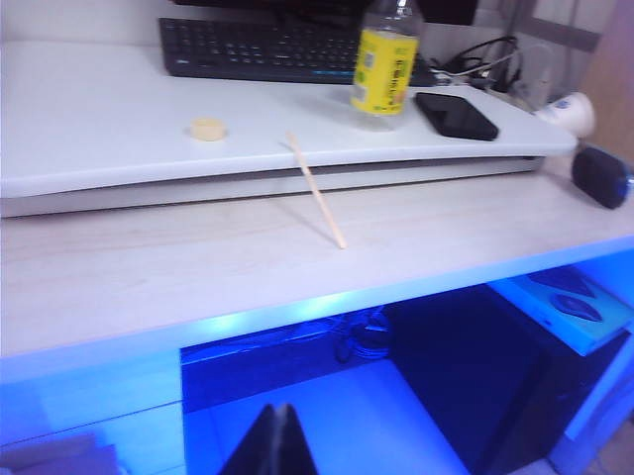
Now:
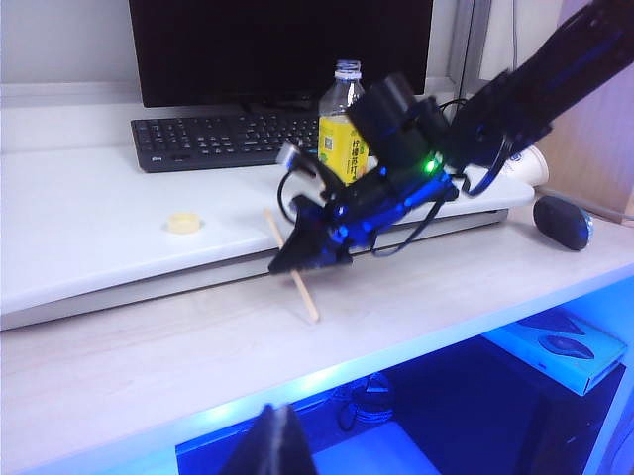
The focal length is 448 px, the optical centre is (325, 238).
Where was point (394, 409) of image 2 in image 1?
[391, 348]
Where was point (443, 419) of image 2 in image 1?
[438, 361]
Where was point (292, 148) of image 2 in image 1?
moved
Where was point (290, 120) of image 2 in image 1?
[326, 37]
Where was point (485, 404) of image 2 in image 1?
[484, 352]
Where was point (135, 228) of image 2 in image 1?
[156, 128]
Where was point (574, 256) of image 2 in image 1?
[606, 214]
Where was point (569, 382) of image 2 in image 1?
[572, 341]
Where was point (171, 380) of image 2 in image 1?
[185, 284]
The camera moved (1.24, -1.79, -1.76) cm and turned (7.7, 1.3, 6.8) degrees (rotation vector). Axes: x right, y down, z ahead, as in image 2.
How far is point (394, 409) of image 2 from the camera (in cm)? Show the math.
In image 1: (391, 348)
Lens distortion: small
Corrected for the turn = (391, 348) rotated by (-7.7, -1.3, -6.8) degrees = (400, 405)
Disparity in x = 400 - 394 = 6 px, too small to triangulate
Depth by eye ≈ 122.1 cm
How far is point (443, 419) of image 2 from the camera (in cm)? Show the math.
In image 1: (438, 361)
Lens distortion: small
Corrected for the turn = (438, 361) rotated by (-7.7, -1.3, -6.8) degrees = (450, 413)
Disparity in x = 450 - 443 = 7 px, too small to triangulate
Depth by eye ≈ 105.8 cm
